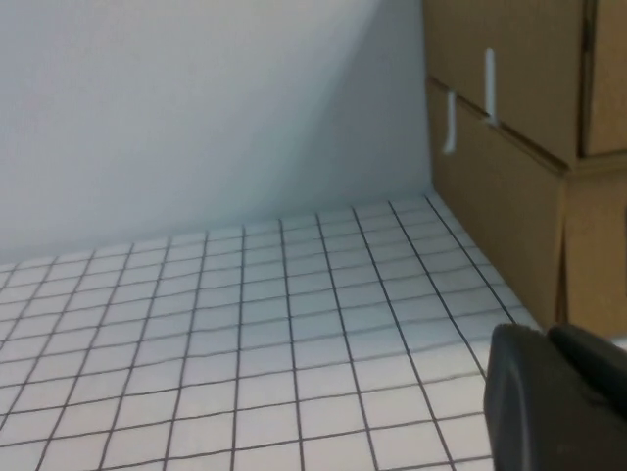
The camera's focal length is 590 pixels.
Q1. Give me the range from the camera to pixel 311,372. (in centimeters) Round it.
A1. The camera is 50 centimeters from pixel 311,372.

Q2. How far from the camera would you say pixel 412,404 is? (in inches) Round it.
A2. Depth: 18 inches.

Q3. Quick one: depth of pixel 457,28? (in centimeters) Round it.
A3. It's roughly 56 centimeters from the lens.

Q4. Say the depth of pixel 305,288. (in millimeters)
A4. Maybe 617 millimeters.

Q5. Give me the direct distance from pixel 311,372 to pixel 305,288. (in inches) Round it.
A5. About 5 inches, straight-line.

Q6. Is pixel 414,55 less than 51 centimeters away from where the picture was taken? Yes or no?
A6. No

